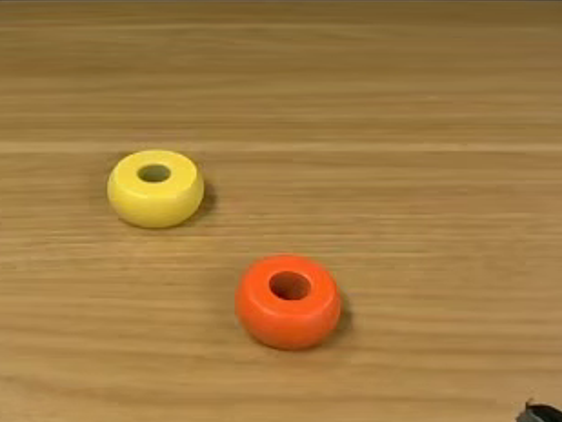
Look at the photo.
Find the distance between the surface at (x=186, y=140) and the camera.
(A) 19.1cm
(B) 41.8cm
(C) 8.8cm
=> B
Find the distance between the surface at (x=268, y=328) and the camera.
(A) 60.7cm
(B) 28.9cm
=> B
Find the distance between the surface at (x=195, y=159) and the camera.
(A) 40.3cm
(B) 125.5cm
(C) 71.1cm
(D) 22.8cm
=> A
